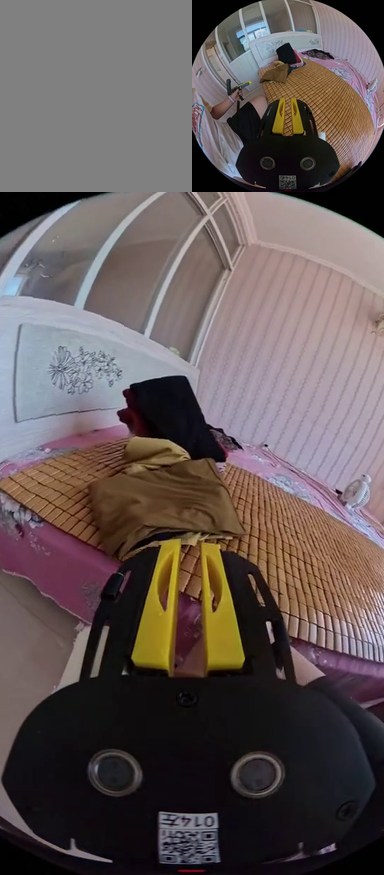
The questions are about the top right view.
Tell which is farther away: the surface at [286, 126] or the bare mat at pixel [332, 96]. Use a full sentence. Ranking the surface at [286, 126] and the bare mat at pixel [332, 96] by depth, the farther comes out as the bare mat at pixel [332, 96].
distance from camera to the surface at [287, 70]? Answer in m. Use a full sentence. The z-distance from the camera to the surface at [287, 70] is 0.497 metres.
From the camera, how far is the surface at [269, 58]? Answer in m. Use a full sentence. Relative to the camera, the surface at [269, 58] sits at a depth of 0.815 metres.
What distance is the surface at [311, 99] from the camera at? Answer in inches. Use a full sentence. Relative to the camera, the surface at [311, 99] sits at a depth of 14.9 inches.
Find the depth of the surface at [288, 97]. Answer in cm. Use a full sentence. The estimated depth of the surface at [288, 97] from the camera is 41.7 centimetres.
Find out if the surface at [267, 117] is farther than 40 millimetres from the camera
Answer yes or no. Yes.
